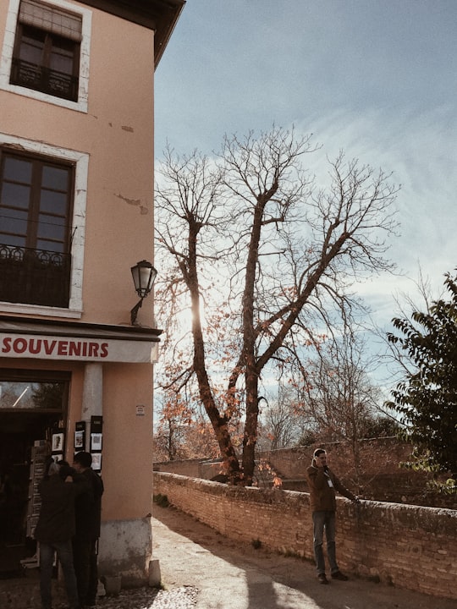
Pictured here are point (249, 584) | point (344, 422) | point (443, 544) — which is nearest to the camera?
point (443, 544)

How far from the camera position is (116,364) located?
759cm

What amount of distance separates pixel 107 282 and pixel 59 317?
3.26 feet

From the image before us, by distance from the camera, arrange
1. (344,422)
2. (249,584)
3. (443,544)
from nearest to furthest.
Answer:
1. (443,544)
2. (249,584)
3. (344,422)

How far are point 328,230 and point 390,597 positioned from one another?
9.72 meters

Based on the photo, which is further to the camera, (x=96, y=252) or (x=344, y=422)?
(x=344, y=422)

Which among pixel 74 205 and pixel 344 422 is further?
pixel 344 422

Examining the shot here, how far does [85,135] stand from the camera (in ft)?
28.0

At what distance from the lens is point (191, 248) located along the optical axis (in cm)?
1342

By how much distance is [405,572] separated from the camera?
644 cm

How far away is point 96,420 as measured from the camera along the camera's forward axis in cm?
702

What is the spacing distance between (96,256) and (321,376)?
24.0 feet

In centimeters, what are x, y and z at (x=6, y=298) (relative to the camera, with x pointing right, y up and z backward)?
(-331, 9, -706)

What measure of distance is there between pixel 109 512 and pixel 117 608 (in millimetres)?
1314

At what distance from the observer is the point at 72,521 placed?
5.66 metres

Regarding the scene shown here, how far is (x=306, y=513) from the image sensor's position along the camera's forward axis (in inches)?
338

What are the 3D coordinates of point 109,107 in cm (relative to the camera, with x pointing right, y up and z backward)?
(-225, 373, -897)

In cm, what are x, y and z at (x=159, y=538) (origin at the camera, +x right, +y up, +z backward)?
(-173, -587, -1188)

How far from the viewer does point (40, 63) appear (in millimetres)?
8820

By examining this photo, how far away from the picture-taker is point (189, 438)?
28141 millimetres

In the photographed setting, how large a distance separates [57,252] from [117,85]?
378cm

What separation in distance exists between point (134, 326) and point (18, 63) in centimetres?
534
